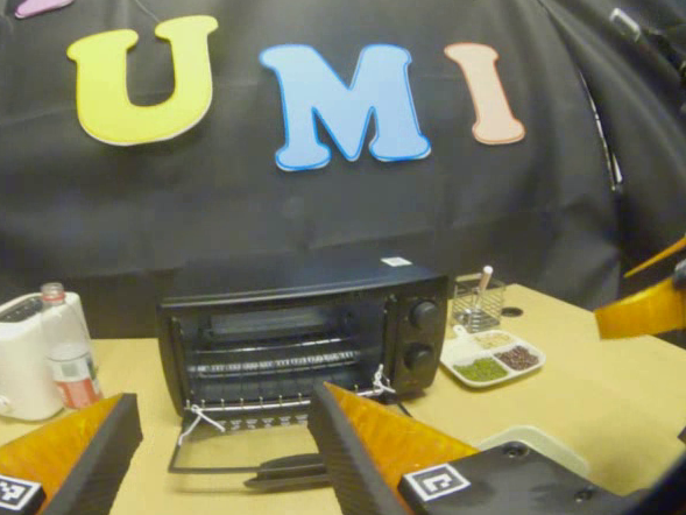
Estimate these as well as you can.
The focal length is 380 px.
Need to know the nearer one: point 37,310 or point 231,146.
point 37,310
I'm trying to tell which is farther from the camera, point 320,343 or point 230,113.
point 230,113
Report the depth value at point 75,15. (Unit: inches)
22.1
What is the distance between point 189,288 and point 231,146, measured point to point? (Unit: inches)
16.5
